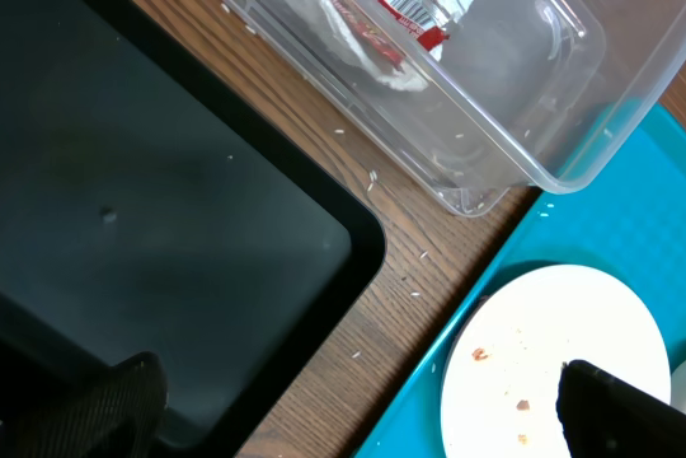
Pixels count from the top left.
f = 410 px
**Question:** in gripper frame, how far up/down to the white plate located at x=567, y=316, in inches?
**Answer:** 4.6 inches down

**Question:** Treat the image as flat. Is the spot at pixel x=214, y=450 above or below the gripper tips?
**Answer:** below

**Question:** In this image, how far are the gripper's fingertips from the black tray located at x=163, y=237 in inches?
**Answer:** 7.4 inches

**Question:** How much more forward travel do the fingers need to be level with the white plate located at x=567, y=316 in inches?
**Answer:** 6.7 inches

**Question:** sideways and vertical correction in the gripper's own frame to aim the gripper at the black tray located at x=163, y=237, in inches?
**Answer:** 4.6 inches left, 1.5 inches down

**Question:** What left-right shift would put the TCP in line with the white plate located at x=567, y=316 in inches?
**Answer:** 5.9 inches right

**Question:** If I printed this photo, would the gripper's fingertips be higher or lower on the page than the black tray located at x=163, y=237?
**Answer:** lower

